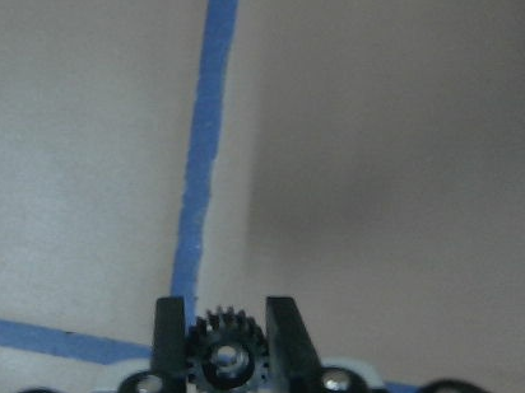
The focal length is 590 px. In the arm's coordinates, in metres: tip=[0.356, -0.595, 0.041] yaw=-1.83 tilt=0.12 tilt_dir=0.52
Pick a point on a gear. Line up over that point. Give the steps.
Gear: at (227, 355)
Spot straight below the gripper: (224, 333)
Error right in the picture ≈ 0.002 m
Error up in the picture ≈ -0.003 m
Picture right, in the arm's axes = (cos(yaw), sin(yaw)) = (cos(-1.83), sin(-1.83)) = (-0.256, -0.967)
Picture up, in the arm's axes = (-sin(yaw), cos(yaw)) = (0.967, -0.256)
Move = error right · picture right + error up · picture up = 0.002 · (-0.256, -0.967) + (-0.003) · (0.967, -0.256) = (-0.003, -0.001) m
New position = tip + move = (0.356, -0.595) + (-0.003, -0.001) = (0.353, -0.596) m
Length of the move = √((-0.003)² + (-0.001)²) = 0.003 m
Lined up already (within 0.02 m)? 0.003 < 0.02, so yes
